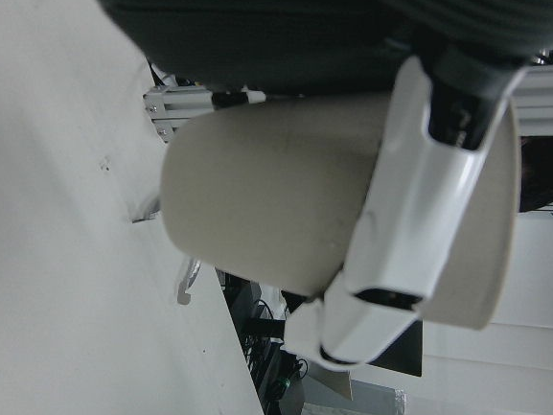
> So how far away from us is the spot at (x=510, y=208) in this picture?
9.3 cm
> Could you estimate how far the spot at (x=336, y=281) is from the camera?
9.8 cm
> State how much farther from the camera the spot at (x=231, y=103) is than the spot at (x=328, y=34).
7.0 cm
